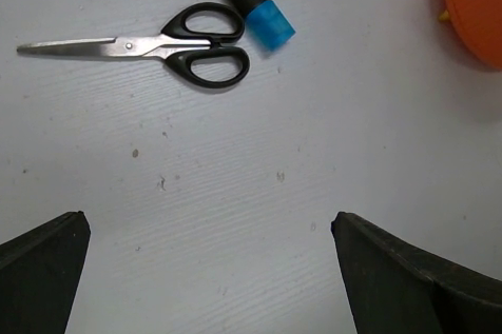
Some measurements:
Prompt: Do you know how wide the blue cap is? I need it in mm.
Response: 32 mm.

